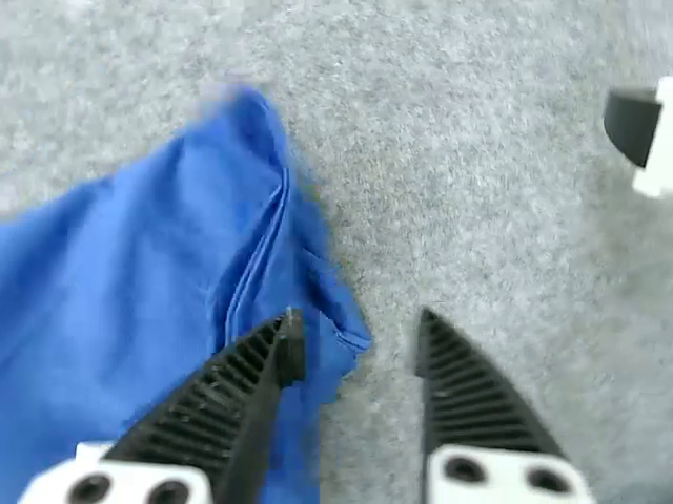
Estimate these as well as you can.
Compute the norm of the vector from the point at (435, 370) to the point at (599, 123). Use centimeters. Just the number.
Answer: 23.9
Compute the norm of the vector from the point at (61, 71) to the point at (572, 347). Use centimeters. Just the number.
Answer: 27.2
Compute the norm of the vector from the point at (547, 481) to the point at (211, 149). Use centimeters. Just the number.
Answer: 17.3
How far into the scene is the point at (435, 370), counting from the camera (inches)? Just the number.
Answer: 4.0
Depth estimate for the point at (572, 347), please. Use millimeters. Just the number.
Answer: 238
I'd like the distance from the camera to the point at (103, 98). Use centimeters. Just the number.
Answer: 21.3
